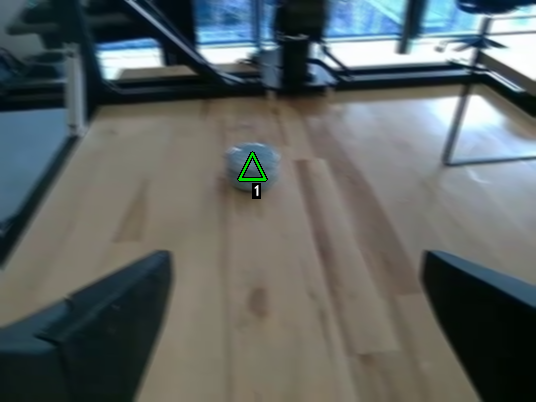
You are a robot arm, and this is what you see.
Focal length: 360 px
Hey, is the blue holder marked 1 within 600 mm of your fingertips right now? yes
